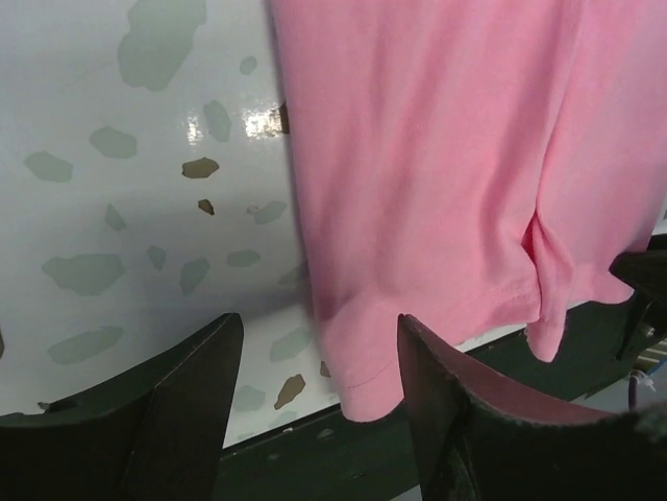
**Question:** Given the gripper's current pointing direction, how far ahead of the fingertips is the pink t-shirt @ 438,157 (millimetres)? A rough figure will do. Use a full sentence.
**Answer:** Along the gripper's pointing direction, the pink t-shirt @ 438,157 lies ahead of the fingertips by 50 mm.

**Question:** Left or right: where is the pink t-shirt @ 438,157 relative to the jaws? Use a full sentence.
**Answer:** The pink t-shirt @ 438,157 lies to the gripper's right.

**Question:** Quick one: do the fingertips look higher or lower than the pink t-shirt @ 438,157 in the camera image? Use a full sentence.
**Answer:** In the camera image, the fingertips appear lower than the pink t-shirt @ 438,157.

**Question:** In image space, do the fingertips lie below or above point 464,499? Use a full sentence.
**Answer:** In the shot, the fingertips are above point 464,499.

